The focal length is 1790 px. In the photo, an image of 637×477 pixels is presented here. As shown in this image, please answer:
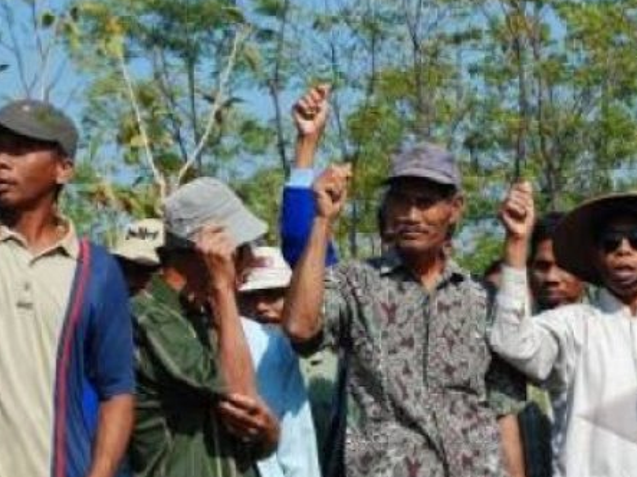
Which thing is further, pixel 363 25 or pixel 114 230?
pixel 363 25

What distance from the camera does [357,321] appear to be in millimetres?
5177

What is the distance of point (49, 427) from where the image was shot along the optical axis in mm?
4488

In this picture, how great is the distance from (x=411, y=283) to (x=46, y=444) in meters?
1.28

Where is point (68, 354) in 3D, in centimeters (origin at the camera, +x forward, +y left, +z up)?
(453, 63, -29)

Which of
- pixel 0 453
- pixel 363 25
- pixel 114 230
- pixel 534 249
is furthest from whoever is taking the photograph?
pixel 363 25

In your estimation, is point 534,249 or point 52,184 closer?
point 52,184

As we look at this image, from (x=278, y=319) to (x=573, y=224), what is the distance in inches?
43.1

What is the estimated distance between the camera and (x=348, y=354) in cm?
523

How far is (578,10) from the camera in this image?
23.3 m

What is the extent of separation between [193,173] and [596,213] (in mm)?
19710

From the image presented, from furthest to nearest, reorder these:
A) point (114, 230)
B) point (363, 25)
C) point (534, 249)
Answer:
point (363, 25) > point (114, 230) > point (534, 249)

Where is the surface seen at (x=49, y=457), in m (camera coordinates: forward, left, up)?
(4.48, 0.67, -0.55)

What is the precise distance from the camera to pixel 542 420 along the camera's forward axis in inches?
223

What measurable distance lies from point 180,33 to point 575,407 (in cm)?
2397

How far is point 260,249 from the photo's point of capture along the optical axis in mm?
6117

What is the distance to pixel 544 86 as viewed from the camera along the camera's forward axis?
82.7ft

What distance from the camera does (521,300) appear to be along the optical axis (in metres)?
5.07

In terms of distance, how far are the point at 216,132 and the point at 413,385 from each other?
22769mm

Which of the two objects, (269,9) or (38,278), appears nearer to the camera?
(38,278)

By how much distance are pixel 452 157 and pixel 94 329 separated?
52.5 inches

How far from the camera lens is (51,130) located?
4595 mm

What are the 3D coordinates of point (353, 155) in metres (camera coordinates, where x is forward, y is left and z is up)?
(27.91, -0.54, 1.29)
